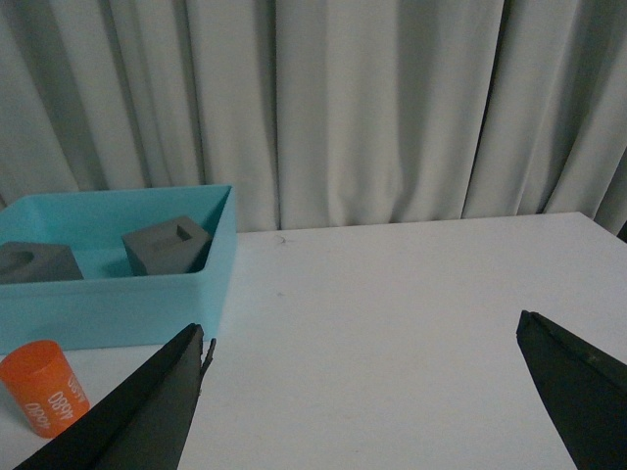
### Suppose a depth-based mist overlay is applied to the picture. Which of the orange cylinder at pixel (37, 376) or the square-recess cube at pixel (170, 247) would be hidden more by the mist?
the square-recess cube

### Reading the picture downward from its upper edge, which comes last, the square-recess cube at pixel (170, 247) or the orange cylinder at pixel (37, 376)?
the orange cylinder

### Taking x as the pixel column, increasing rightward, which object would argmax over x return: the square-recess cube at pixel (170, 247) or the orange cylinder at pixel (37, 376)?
the square-recess cube

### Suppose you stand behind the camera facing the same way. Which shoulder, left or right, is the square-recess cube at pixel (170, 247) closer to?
left

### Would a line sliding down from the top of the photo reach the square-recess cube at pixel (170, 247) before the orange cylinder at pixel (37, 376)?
yes

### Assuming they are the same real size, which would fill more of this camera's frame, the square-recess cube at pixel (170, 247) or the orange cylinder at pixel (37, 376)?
the orange cylinder

